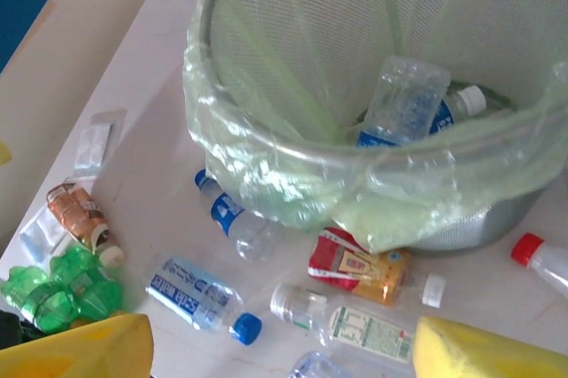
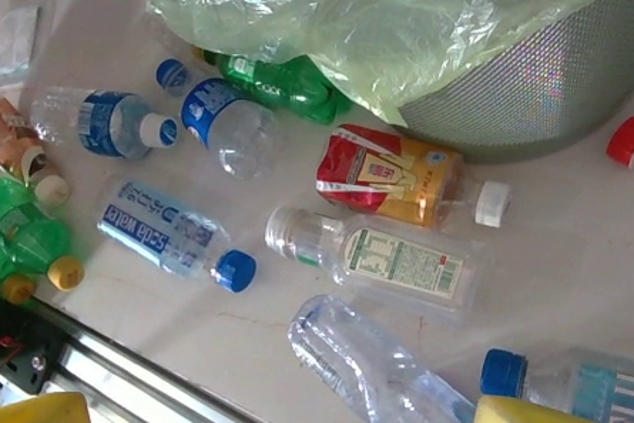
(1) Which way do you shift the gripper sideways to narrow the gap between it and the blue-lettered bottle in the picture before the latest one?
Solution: left
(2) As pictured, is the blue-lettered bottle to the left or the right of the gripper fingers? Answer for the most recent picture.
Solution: left
